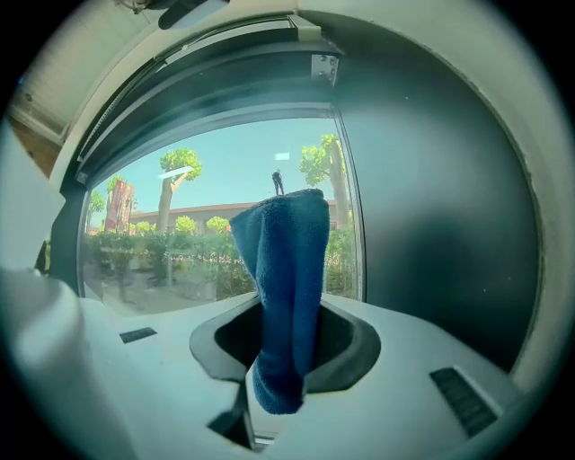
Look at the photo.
Estimate the camera's range to the cloth. Reply in plain English. Not visible? Then just say "n/a". It's about 6.3 cm away.
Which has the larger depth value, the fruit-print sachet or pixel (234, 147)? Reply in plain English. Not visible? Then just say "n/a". n/a
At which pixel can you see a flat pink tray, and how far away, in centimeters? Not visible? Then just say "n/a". n/a
So how far away from us is pixel (216, 157) in this picture? Reply in plain English. Approximately 19.5 cm.
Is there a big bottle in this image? No
